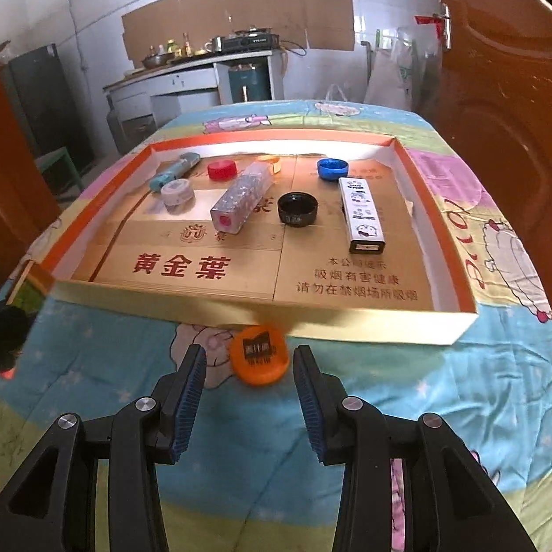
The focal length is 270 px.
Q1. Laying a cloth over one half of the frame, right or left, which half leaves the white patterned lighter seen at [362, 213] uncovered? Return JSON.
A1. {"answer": "left"}

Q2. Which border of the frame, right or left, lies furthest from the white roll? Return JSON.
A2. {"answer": "right"}

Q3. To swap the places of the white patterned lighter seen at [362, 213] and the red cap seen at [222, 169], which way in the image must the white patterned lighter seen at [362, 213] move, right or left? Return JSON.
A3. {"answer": "left"}

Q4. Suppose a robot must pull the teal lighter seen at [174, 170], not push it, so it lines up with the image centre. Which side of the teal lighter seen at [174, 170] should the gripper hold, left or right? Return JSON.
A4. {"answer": "right"}

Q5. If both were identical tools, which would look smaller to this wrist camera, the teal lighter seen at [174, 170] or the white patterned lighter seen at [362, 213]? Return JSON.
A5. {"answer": "the teal lighter"}

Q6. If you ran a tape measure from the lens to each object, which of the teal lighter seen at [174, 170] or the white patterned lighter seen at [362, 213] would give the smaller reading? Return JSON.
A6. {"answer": "the white patterned lighter"}

